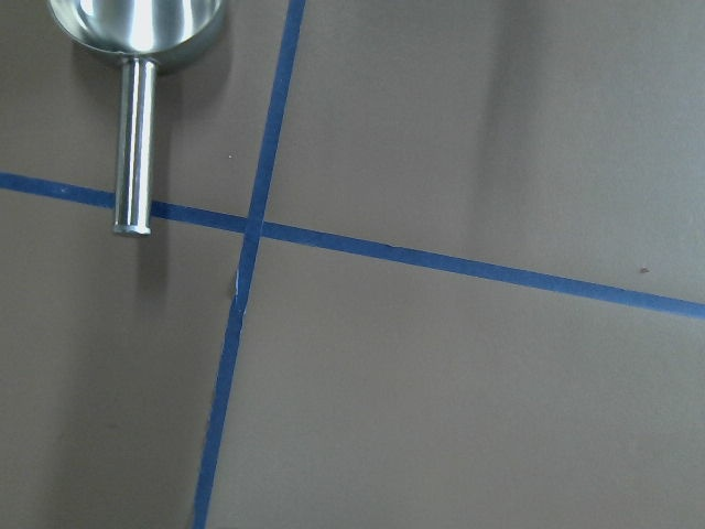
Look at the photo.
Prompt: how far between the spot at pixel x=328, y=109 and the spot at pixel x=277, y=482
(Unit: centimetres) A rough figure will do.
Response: approx. 24 centimeters

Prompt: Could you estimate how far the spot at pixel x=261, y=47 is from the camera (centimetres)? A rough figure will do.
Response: approx. 32 centimeters

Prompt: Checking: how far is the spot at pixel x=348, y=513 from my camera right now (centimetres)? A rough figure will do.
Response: approx. 33 centimeters

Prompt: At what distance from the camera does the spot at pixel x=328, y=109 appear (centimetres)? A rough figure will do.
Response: approx. 32 centimeters

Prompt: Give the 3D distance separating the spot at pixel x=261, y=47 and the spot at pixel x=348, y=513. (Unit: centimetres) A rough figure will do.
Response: approx. 30 centimeters

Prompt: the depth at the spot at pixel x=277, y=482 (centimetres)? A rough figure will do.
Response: approx. 32 centimeters

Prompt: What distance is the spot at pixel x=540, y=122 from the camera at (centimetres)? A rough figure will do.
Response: approx. 33 centimeters

